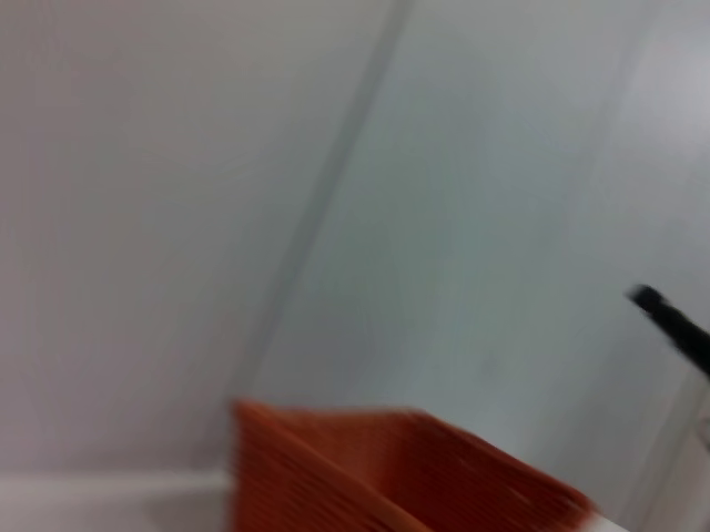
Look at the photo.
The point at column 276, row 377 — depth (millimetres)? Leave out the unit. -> 583
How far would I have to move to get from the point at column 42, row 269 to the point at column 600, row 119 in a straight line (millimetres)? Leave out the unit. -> 601
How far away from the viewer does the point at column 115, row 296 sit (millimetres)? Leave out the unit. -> 467
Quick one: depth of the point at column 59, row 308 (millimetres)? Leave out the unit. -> 443
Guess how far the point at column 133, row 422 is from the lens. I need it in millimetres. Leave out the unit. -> 510
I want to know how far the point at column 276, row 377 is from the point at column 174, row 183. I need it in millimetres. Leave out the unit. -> 200
